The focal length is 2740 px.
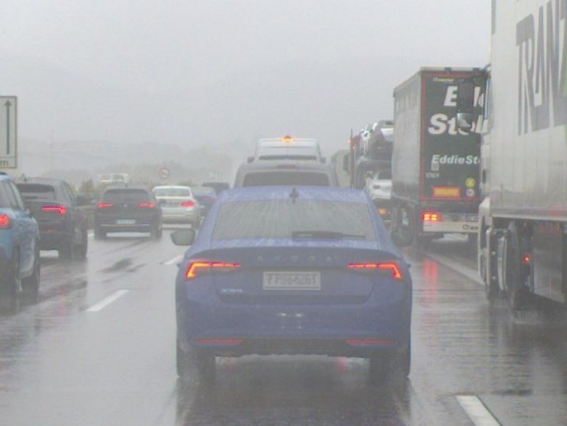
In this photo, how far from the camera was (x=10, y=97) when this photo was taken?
75.9 m

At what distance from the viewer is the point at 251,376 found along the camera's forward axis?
764 inches

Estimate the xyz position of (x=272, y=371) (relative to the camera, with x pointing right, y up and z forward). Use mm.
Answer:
(-77, -1109, 19261)

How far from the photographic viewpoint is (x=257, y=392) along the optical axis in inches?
760

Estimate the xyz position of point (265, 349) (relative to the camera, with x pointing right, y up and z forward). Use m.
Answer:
(-0.12, -0.96, 19.33)

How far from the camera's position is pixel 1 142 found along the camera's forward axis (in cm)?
7592

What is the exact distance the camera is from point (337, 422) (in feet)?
63.4

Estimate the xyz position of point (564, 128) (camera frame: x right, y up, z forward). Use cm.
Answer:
(185, 55, 1805)

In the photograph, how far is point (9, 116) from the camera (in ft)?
249

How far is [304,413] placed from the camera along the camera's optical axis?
1934 cm

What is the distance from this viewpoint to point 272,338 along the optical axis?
1928 cm

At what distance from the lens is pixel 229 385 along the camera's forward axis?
1948cm
